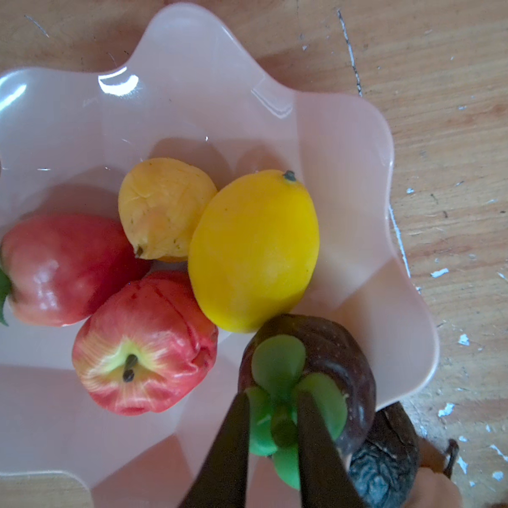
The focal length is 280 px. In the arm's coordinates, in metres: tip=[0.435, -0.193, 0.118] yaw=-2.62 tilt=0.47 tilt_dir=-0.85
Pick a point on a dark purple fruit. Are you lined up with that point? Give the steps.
Dark purple fruit: at (350, 374)
Spot straight below the gripper: (268, 406)
Gap right in the image ≈ 0.029 m
Gap up in the image ≈ 0.008 m
Image right, in the arm's axes = (cos(yaw), sin(yaw)) = (cos(-2.62), sin(-2.62)) = (-0.867, -0.498)
Image up, in the arm's axes = (-sin(yaw), cos(yaw)) = (0.498, -0.867)
Move = gap right · image right + gap up · image up = 0.029 · (-0.867, -0.498) + 0.008 · (0.498, -0.867) = (-0.021, -0.021) m
Target = tip + move = (0.435, -0.193) + (-0.021, -0.021) = (0.414, -0.214) m
Length of the move = √((-0.021)² + (-0.021)²) = 0.030 m
Lined up (within 0.02 m)? 0.030 ≥ 0.02, so no
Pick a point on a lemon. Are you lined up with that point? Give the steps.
Lemon: at (253, 251)
Spot straight below the gripper: (268, 406)
Gap right in the image ≈ -0.009 m
Gap up in the image ≈ 0.049 m
Image right, in the arm's axes = (cos(yaw), sin(yaw)) = (cos(-2.62), sin(-2.62)) = (-0.867, -0.498)
Image up, in the arm's axes = (-sin(yaw), cos(yaw)) = (0.498, -0.867)
Move = gap right · image right + gap up · image up = -0.009 · (-0.867, -0.498) + 0.049 · (0.498, -0.867) = (0.032, -0.038) m
Target = tip + move = (0.435, -0.193) + (0.032, -0.038) = (0.467, -0.231) m
Length of the move = √(0.032² + (-0.038)²) = 0.050 m
Lined up (within 0.02 m)? 0.050 ≥ 0.02, so no
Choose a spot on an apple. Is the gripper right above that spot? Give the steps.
Apple: at (144, 348)
Spot straight below the gripper: (268, 406)
Gap right in the image ≈ -0.061 m
Gap up in the image ≈ 0.006 m
Image right, in the arm's axes = (cos(yaw), sin(yaw)) = (cos(-2.62), sin(-2.62)) = (-0.867, -0.498)
Image up, in the arm's axes = (-sin(yaw), cos(yaw)) = (0.498, -0.867)
Move = gap right · image right + gap up · image up = -0.061 · (-0.867, -0.498) + 0.006 · (0.498, -0.867) = (0.056, 0.025) m
Target = tip + move = (0.435, -0.193) + (0.056, 0.025) = (0.491, -0.168) m
Length of the move = √(0.056² + 0.025²) = 0.061 m
Lined up (within 0.02 m)? 0.061 ≥ 0.02, so no
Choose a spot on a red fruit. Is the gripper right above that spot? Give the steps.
Red fruit: at (60, 269)
Spot straight below the gripper: (268, 406)
Gap right in the image ≈ -0.110 m
Gap up in the image ≈ 0.040 m
Image right, in the arm's axes = (cos(yaw), sin(yaw)) = (cos(-2.62), sin(-2.62)) = (-0.867, -0.498)
Image up, in the arm's axes = (-sin(yaw), cos(yaw)) = (0.498, -0.867)
Move = gap right · image right + gap up · image up = -0.110 · (-0.867, -0.498) + 0.040 · (0.498, -0.867) = (0.115, 0.020) m
Target = tip + move = (0.435, -0.193) + (0.115, 0.020) = (0.550, -0.173) m
Length of the move = √(0.115² + 0.020²) = 0.117 m
Lined up (within 0.02 m)? 0.117 ≥ 0.02, so no
